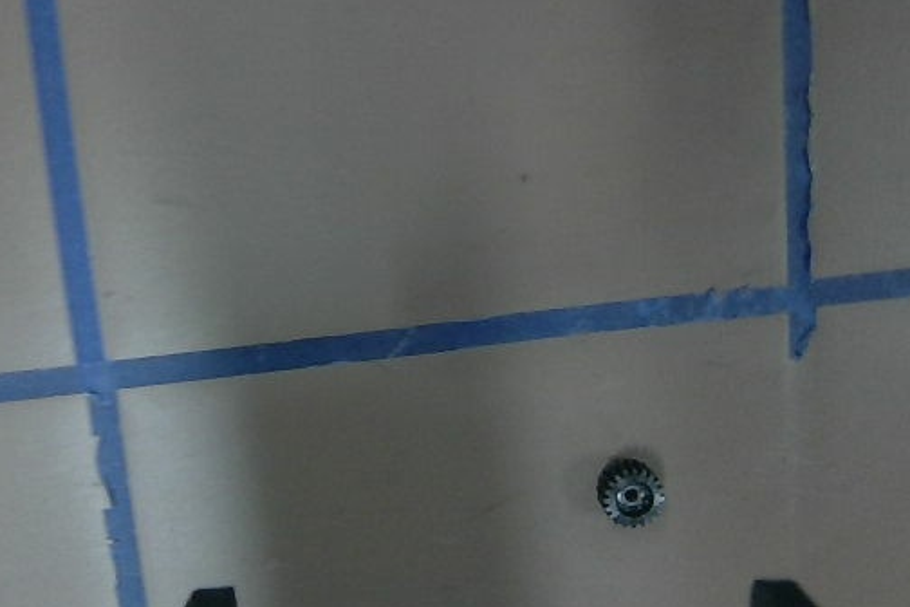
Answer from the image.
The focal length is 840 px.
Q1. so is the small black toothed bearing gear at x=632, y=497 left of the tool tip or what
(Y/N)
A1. N

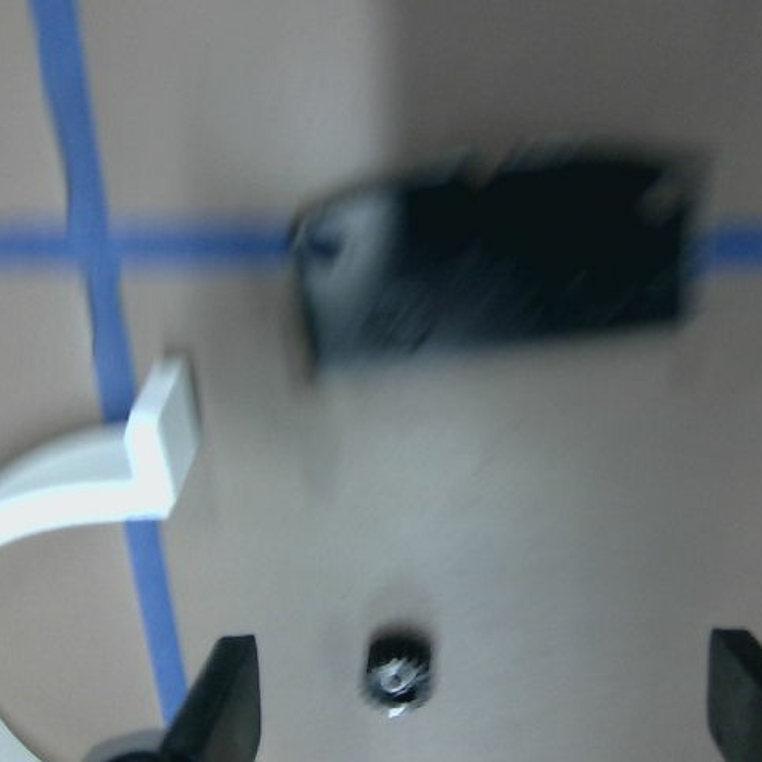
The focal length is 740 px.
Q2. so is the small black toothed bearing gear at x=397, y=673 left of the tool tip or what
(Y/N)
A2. Y

